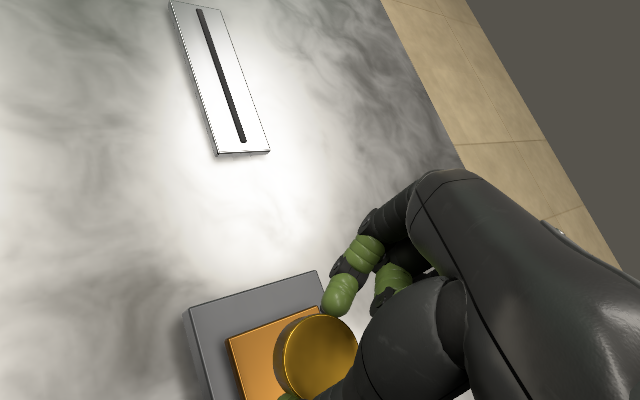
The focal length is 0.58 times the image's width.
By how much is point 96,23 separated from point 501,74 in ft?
11.682

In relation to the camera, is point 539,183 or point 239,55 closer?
point 239,55

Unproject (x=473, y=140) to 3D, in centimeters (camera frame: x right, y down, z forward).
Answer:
(100.6, -39.0, 247.8)

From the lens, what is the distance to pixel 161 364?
0.225 m

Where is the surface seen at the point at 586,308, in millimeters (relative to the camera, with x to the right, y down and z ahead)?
(48, 19, 68)

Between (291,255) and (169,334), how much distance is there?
4.21 inches

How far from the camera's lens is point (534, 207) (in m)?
2.540

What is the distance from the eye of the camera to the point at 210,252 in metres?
0.270

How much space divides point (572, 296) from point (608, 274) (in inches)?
0.51

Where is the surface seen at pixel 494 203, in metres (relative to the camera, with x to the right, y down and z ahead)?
(0.050, 0.001, 0.108)

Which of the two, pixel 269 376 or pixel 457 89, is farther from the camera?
pixel 457 89

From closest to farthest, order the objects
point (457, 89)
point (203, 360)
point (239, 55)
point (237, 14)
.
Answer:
point (203, 360) < point (239, 55) < point (237, 14) < point (457, 89)

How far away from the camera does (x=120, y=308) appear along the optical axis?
22.5cm

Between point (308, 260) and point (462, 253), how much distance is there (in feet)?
0.727

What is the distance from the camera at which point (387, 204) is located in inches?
6.43

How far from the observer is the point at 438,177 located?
0.129 meters

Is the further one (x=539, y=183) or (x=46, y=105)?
(x=539, y=183)

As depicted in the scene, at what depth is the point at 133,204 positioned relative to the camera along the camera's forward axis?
0.255 meters

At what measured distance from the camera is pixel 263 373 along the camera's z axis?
228 millimetres

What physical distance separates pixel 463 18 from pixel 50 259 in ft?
12.471

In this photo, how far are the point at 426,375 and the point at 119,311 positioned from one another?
0.197m

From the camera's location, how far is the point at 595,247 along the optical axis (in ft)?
9.162

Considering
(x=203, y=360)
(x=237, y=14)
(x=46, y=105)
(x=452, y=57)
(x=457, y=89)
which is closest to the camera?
(x=203, y=360)
